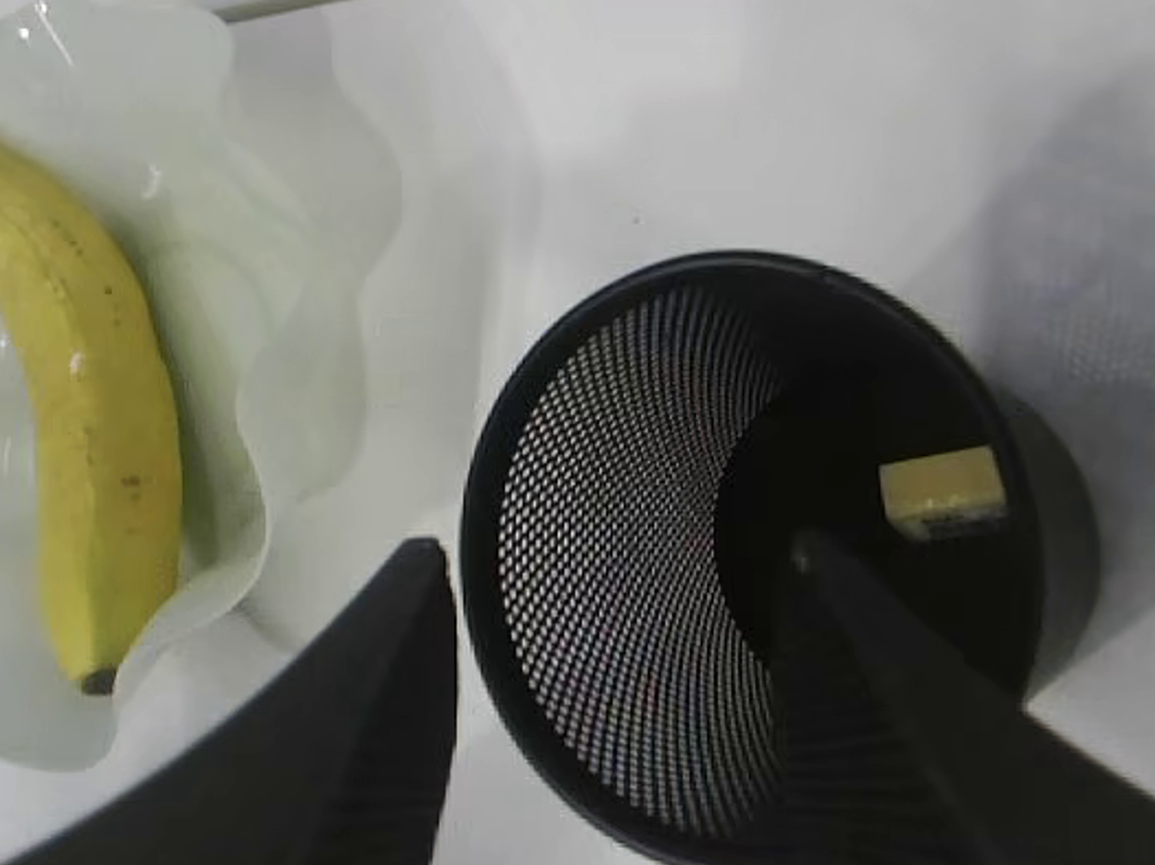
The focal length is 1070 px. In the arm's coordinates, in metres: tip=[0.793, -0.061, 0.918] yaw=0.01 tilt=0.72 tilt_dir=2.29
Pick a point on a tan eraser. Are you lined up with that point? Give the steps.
Tan eraser: at (936, 497)
Where the gripper would land if lowered straight down: (883, 509)
Offset right in the image ≈ 0.014 m
Offset up in the image ≈ 0.004 m
Image right, in the arm's axes = (cos(yaw), sin(yaw)) = (cos(0.01), sin(0.01)) = (1.000, 0.010)
Image up, in the arm's axes = (-sin(yaw), cos(yaw)) = (-0.010, 1.000)
Move = offset right × image right + offset up × image up = 0.014 × (1.000, 0.010) + 0.004 × (-0.010, 1.000) = (0.014, 0.004) m
Target = tip + move = (0.793, -0.061) + (0.014, 0.004) = (0.807, -0.057) m
Length of the move = √(0.014² + 0.004²) = 0.015 m
Lined up (within 0.02 m)? 0.015 < 0.02, so yes
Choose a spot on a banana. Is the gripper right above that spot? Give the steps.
Banana: at (58, 282)
Where the gripper would land if lowered straight down: (883, 509)
Offset right in the image ≈ -0.245 m
Offset up in the image ≈ 0.064 m
Image right, in the arm's axes = (cos(yaw), sin(yaw)) = (cos(0.01), sin(0.01)) = (1.000, 0.010)
Image up, in the arm's axes = (-sin(yaw), cos(yaw)) = (-0.010, 1.000)
Move = offset right × image right + offset up × image up = -0.245 × (1.000, 0.010) + 0.064 × (-0.010, 1.000) = (-0.246, 0.062) m
Target = tip + move = (0.793, -0.061) + (-0.246, 0.062) = (0.547, 0.001) m
Length of the move = √((-0.246)² + 0.062²) = 0.254 m
Lined up (within 0.02 m)? 0.254 ≥ 0.02, so no
